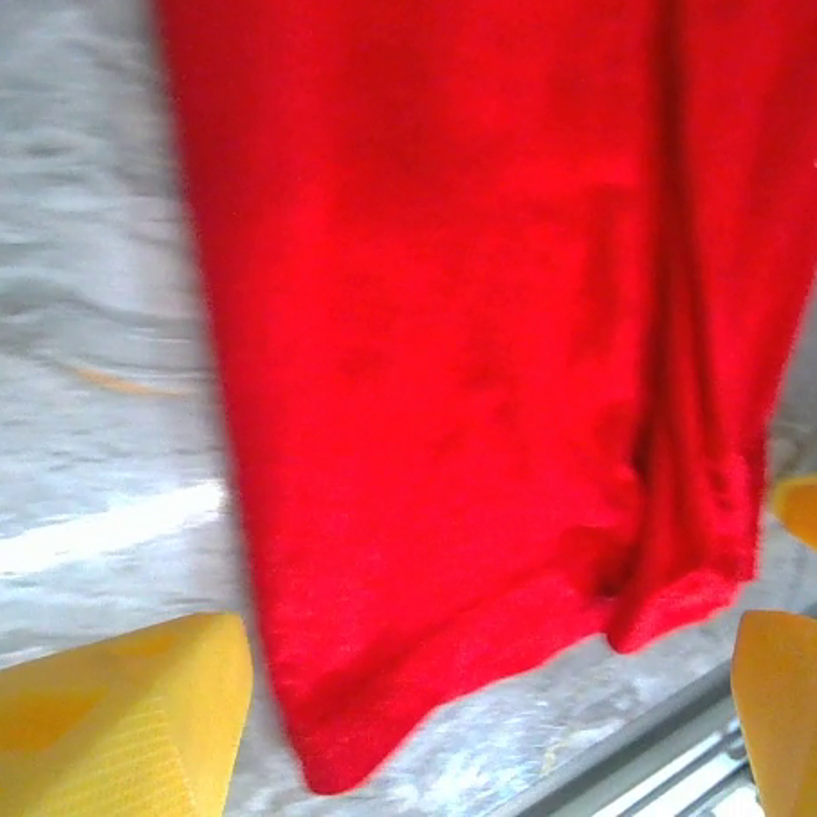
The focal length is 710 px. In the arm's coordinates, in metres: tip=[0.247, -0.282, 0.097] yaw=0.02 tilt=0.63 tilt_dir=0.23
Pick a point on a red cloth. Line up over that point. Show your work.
Red cloth: at (509, 193)
Going straight down, the gripper lands at: (282, 455)
Gap right in the image ≈ 0.060 m
Gap up in the image ≈ 0.052 m
Image right, in the arm's axes = (cos(yaw), sin(yaw)) = (cos(0.02), sin(0.02)) = (1.000, 0.020)
Image up, in the arm's axes = (-sin(yaw), cos(yaw)) = (-0.020, 1.000)
Move = gap right × image right + gap up × image up = 0.060 × (1.000, 0.020) + 0.052 × (-0.020, 1.000) = (0.059, 0.053) m
New position = tip + move = (0.247, -0.282) + (0.059, 0.053) = (0.306, -0.229) m
Length of the move = √(0.059² + 0.053²) = 0.079 m
Already lined up (within 0.02 m)? 0.079 ≥ 0.02, so no
